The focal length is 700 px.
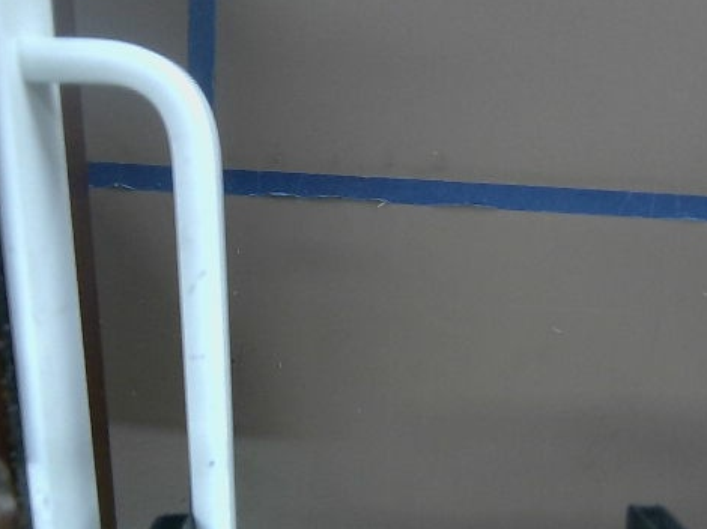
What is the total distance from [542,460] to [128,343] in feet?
0.583

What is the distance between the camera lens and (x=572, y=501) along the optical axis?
294 millimetres

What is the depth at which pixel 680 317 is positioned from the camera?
0.277 meters

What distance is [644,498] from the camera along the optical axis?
0.961 feet

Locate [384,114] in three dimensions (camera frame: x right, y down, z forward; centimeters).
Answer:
(1.2, -5.7, 26.3)

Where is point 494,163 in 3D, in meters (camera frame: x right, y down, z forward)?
(0.054, -0.039, 0.266)

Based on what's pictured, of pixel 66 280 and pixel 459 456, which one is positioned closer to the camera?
pixel 66 280

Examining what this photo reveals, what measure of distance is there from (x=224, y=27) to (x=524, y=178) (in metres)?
0.126

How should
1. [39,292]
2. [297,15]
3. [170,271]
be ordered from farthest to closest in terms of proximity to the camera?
[170,271] → [297,15] → [39,292]

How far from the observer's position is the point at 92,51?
132 mm

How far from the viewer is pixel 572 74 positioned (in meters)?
0.259

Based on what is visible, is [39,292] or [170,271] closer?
[39,292]

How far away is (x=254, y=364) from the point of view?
284mm

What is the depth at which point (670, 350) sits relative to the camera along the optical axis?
0.917 feet

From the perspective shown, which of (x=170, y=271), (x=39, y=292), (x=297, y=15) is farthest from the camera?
(x=170, y=271)

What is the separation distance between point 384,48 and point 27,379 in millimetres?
176

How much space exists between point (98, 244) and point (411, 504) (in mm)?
168

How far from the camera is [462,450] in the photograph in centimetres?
29.0

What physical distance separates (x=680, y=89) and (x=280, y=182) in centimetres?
15.5

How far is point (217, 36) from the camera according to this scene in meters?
0.258

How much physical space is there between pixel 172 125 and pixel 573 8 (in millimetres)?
176

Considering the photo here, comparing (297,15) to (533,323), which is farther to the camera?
(533,323)

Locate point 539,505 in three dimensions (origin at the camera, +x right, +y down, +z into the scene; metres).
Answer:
(0.079, 0.103, 0.294)
